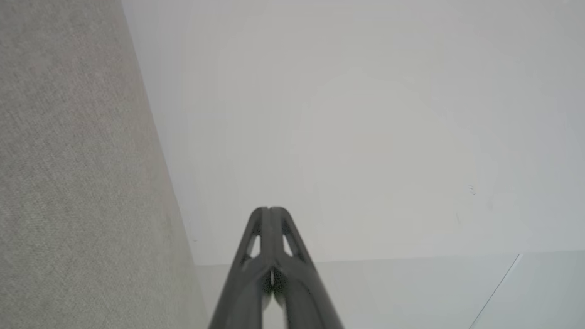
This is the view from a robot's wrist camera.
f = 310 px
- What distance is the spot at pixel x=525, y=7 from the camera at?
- roughly 41.0 centimetres
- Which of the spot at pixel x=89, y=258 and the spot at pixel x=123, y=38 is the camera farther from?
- the spot at pixel x=123, y=38
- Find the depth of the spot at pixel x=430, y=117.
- roughly 47.6 centimetres
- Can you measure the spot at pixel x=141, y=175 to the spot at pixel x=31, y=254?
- roughly 14.0 centimetres
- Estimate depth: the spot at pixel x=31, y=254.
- roughly 16.0 centimetres
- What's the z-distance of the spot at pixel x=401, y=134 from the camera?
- roughly 49.4 centimetres
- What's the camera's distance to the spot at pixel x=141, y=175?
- roughly 29.4 centimetres
